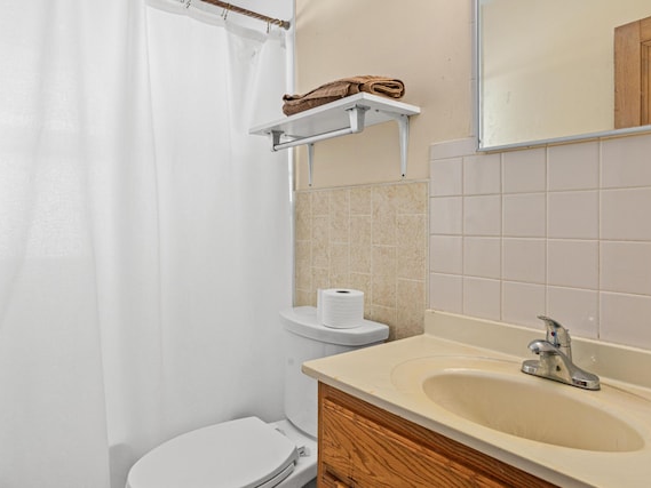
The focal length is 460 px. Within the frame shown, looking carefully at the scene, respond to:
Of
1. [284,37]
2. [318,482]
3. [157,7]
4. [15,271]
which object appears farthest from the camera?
[284,37]

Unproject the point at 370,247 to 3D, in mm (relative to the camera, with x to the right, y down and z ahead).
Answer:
(149, 12, 1512)

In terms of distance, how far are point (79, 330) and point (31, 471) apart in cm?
41

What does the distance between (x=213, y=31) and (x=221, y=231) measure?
73 centimetres

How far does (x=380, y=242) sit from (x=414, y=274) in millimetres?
170

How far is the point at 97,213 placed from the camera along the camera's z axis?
1449 mm

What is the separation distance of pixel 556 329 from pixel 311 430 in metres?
0.86

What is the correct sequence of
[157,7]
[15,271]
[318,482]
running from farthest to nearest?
1. [157,7]
2. [15,271]
3. [318,482]

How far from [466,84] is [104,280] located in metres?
1.24

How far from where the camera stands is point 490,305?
1.16 meters

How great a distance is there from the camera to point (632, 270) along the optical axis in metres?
0.92

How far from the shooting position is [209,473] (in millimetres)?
1192

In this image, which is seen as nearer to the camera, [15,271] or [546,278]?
[546,278]

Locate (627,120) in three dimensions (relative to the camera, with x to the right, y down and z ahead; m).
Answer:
(0.61, -0.25, 0.91)

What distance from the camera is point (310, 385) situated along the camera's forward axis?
4.79ft

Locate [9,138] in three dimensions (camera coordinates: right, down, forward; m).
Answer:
(-0.89, -0.30, 1.30)

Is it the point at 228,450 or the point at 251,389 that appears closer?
the point at 228,450

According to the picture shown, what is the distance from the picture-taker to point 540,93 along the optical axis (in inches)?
41.4

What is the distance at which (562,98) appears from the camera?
1011 mm

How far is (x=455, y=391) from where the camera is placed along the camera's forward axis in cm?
100

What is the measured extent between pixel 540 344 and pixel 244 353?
1.13 m

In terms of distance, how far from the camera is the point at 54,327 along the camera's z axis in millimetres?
1351

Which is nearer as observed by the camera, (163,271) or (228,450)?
(228,450)
